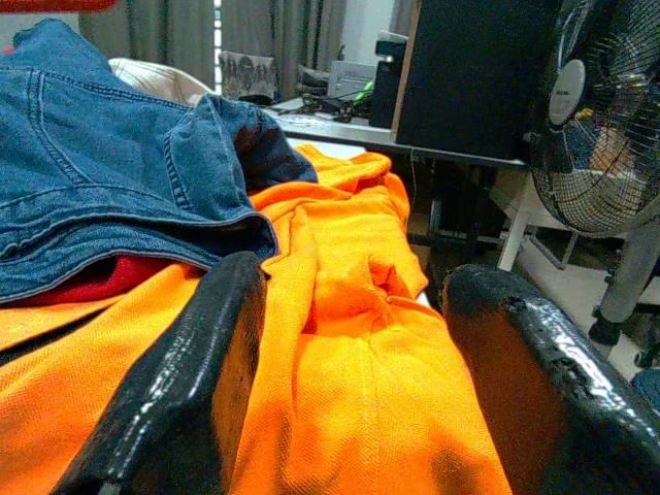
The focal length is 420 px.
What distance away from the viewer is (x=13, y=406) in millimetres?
149

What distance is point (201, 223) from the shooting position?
0.840 ft

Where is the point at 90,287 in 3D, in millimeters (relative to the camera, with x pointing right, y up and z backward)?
(-125, -23, -214)

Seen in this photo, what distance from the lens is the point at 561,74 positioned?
68.5cm

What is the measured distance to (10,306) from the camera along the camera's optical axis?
204 mm

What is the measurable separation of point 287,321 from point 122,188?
5.82 inches

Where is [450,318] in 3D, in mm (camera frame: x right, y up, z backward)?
(30, -19, -104)

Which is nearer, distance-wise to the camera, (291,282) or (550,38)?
(291,282)

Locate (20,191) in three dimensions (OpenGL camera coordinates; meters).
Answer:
(-0.182, 0.030, -0.242)

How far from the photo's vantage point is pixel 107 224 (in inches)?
9.11

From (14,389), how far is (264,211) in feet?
0.810

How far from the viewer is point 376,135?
1.078m

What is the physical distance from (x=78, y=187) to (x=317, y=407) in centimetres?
19.6

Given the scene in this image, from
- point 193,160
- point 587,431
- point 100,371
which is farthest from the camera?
point 193,160

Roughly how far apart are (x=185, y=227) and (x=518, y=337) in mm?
227

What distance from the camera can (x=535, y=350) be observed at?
0.066 m

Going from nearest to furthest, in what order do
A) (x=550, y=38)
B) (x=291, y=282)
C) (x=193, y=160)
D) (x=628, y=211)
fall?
(x=291, y=282)
(x=193, y=160)
(x=628, y=211)
(x=550, y=38)

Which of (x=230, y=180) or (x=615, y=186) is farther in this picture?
(x=615, y=186)

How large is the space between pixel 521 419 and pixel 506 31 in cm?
98.7

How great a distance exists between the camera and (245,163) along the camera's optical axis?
423mm

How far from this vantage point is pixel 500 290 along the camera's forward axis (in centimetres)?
8.0

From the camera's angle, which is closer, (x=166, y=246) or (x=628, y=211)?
(x=166, y=246)

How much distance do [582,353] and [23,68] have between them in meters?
0.442
